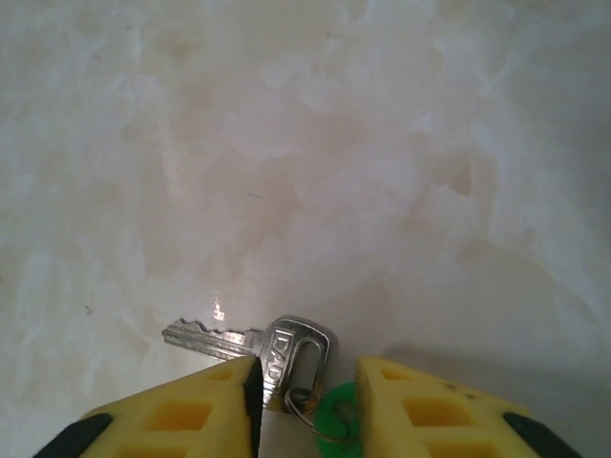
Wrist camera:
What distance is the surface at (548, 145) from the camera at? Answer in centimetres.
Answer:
It's 9.7 cm away.
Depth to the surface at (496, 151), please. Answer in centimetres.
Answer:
Maybe 10.0 cm.
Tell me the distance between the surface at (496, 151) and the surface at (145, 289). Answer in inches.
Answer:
About 4.5 in.
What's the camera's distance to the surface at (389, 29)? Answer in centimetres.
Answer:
I'd estimate 11.8 cm.
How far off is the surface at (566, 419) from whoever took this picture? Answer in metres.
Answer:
It's roughly 0.083 m from the lens.
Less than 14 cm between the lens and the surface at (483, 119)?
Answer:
Yes
